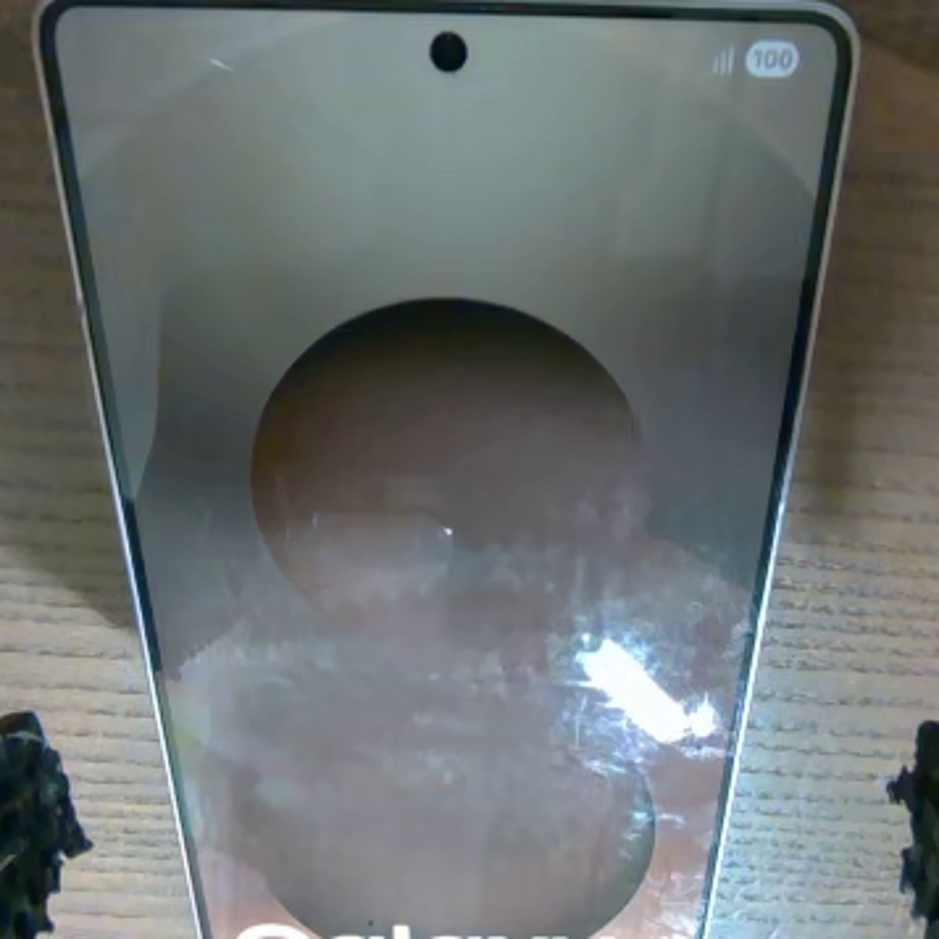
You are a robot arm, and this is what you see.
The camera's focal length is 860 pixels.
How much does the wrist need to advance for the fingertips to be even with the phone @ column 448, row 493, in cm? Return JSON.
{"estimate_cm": 1.7}

